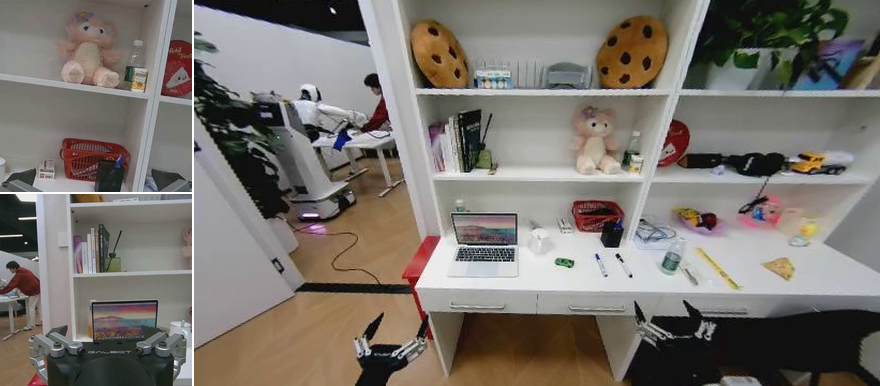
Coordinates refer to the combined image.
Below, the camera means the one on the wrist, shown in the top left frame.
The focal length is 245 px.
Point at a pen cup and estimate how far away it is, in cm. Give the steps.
Position in the image: (108, 177)
Opposite edges: (96, 175), (122, 179)
Size in pixels = sqrt((122 - 96)^2 + (179 - 175)^2) = 26 px
Physical size: about 8.4 cm
Depth = focal length * physical size / size in pixels = 245 * 8.4 / 26 = 79.2 cm
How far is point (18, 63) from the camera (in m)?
0.97
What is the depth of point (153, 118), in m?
0.80
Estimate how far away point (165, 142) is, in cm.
106.8
